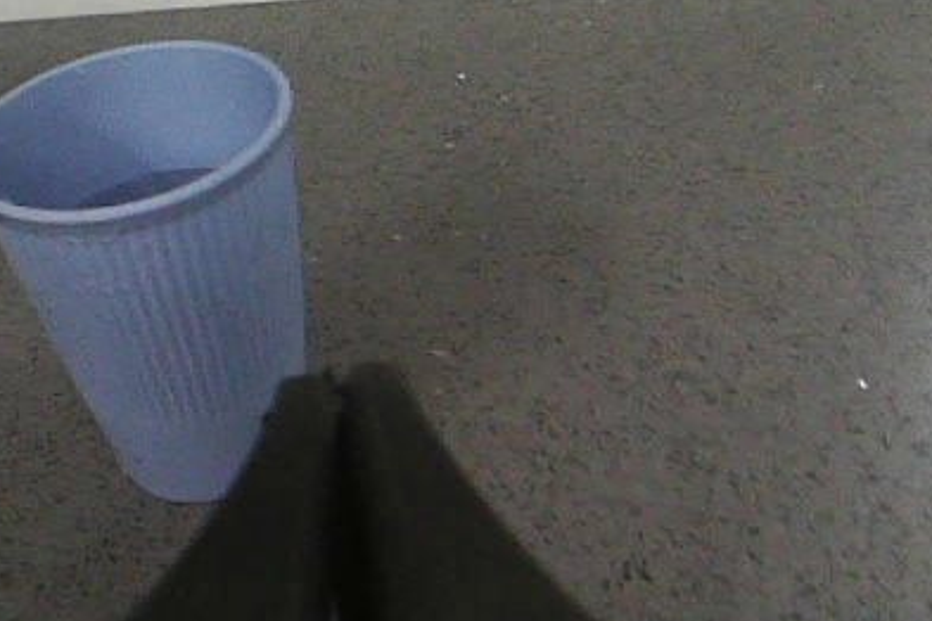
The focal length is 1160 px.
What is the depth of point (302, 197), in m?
0.439
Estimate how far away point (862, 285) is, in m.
0.355
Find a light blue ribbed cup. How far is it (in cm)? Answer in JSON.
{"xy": [129, 176], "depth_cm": 32.6}
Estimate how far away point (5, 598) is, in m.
0.301
